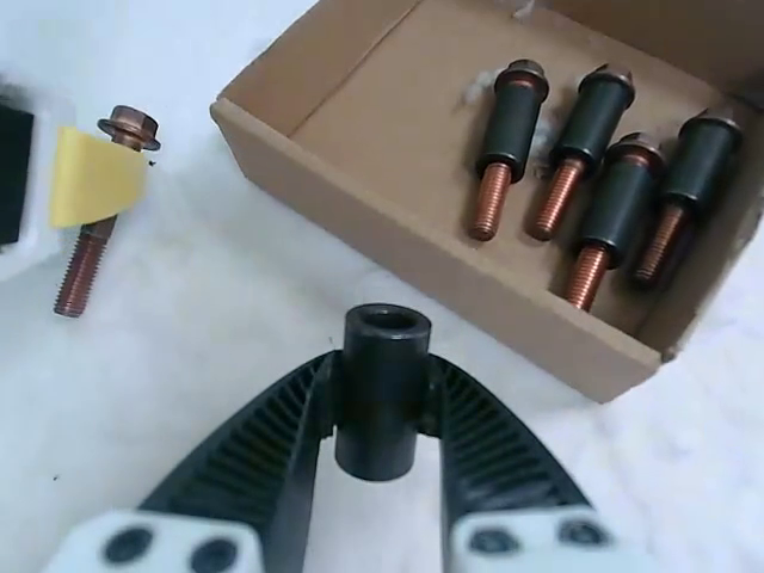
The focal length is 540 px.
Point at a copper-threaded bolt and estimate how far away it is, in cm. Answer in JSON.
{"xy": [568, 173], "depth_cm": 19.2}
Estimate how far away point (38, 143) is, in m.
0.122
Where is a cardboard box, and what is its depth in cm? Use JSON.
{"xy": [349, 119], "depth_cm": 21.6}
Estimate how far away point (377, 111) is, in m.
0.217
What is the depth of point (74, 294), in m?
0.182
